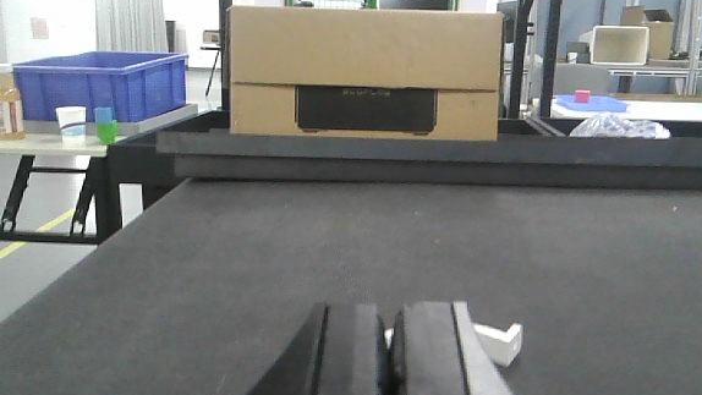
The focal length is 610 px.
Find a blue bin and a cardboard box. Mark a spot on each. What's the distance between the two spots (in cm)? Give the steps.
Blue bin: at (142, 84), depth ≈ 167.5 cm
Cardboard box: at (393, 75), depth ≈ 103.1 cm
Offset in the image plane ≈ 67.5 cm
Depth offset = 167.5 - 103.1 = 64.4 cm
Distance = √(offset in the image plane² + depth offset²) = √(67.5² + 64.4²) = 93.3 cm
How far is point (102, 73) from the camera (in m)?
1.595
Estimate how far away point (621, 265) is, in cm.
70.4
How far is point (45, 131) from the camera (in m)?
1.628
